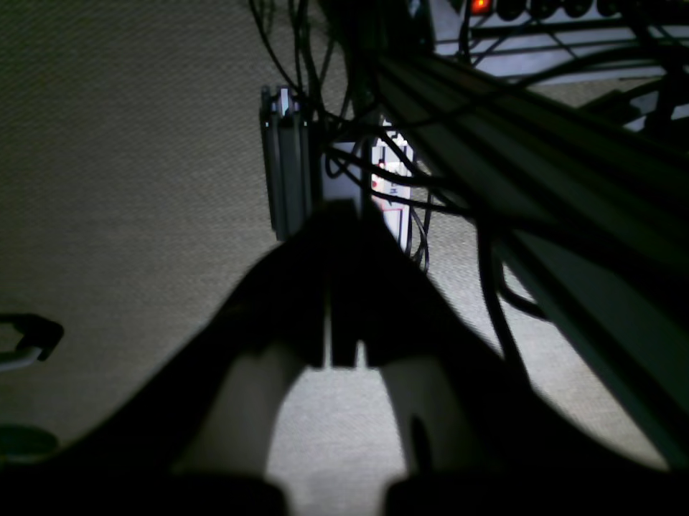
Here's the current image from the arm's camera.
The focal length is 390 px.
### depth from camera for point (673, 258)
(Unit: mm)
110

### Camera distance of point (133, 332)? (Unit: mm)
756

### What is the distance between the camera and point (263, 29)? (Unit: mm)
493

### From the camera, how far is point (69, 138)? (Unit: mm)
554

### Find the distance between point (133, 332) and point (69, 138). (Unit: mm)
376

